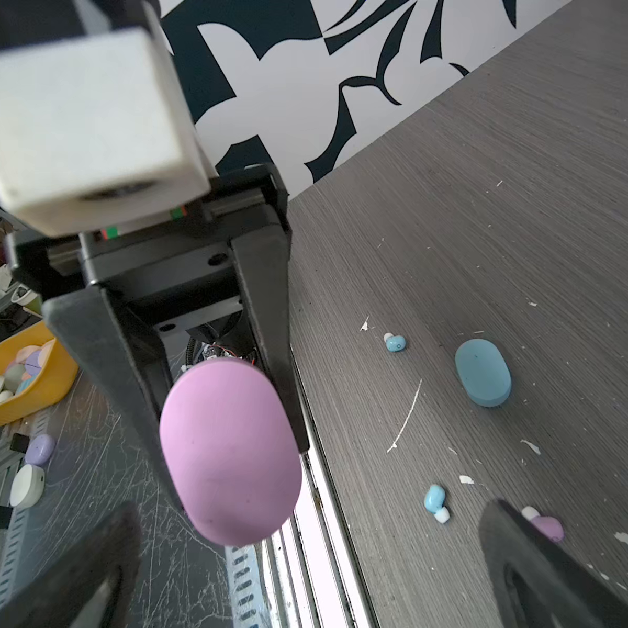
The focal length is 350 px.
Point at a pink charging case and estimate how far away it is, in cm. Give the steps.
Pixel: (230, 451)
Opposite edges: (196, 364), (266, 538)
Size in the image = √((266 - 196)² + (538 - 364)²) = 188 px
Physical size ≈ 5.8 cm
Depth = focal length · physical size / size in the image = 350 · 5.8 / 188 = 10.8 cm
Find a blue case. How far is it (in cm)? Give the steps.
Pixel: (483, 372)
Opposite edges: (461, 383), (505, 361)
Size in the image = √((505 - 461)² + (383 - 361)²) = 49 px
Physical size ≈ 4.2 cm
Depth = focal length · physical size / size in the image = 350 · 4.2 / 49 = 30.0 cm
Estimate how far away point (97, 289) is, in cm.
12.3
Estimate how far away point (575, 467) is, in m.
0.277
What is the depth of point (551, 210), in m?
0.397
